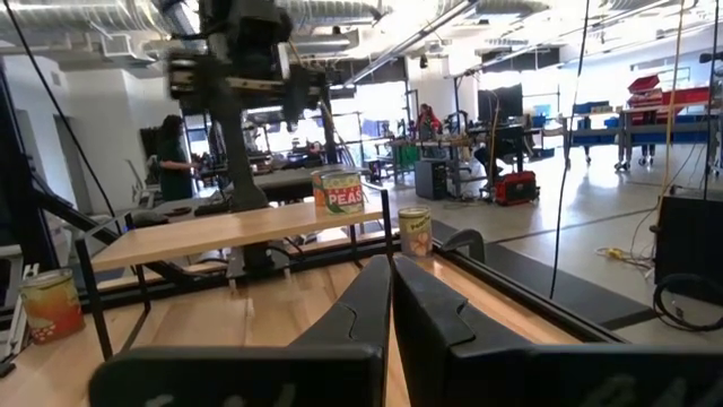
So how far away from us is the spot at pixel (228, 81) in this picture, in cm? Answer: About 40.7 centimetres
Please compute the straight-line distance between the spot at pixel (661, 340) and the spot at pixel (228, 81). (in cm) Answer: About 221.5 centimetres
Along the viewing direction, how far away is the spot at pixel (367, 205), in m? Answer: About 0.584 metres
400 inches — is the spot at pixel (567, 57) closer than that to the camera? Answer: Yes
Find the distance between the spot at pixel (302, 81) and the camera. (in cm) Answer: About 44.3 centimetres
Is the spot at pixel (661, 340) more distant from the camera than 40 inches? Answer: Yes
